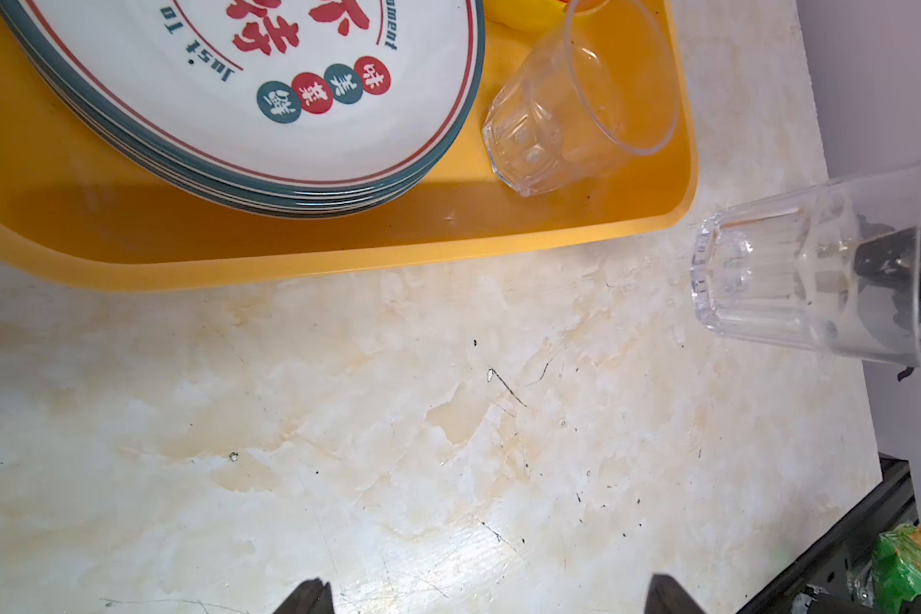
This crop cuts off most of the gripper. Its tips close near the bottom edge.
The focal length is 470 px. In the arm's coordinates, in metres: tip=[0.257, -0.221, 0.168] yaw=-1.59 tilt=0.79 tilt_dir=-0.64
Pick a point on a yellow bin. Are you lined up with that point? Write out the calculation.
Yellow bin: at (6, 151)
Spot straight below the gripper: (312, 498)
Gap right in the image: about -0.121 m
Gap up in the image: about 0.130 m
Image right, in the arm's axes = (cos(yaw), sin(yaw)) = (cos(-1.59), sin(-1.59)) = (-0.019, -1.000)
Image up, in the arm's axes = (-sin(yaw), cos(yaw)) = (1.000, -0.019)
Move = gap right * image right + gap up * image up = -0.121 * (-0.019, -1.000) + 0.130 * (1.000, -0.019) = (0.132, 0.119) m
Target = tip + move = (0.257, -0.221) + (0.132, 0.119) = (0.389, -0.102) m
Distance to move = sqrt(0.132^2 + 0.119^2) = 0.178 m
Lined up (within 0.02 m)? 0.178 >= 0.02, so no
